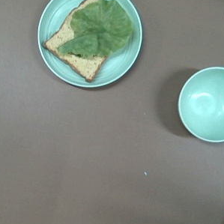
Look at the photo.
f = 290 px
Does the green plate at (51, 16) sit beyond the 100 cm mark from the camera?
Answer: no
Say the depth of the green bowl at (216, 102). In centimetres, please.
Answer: About 58.4 cm.
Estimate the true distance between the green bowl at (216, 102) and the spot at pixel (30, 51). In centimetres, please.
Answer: Looks like 37.6 cm.
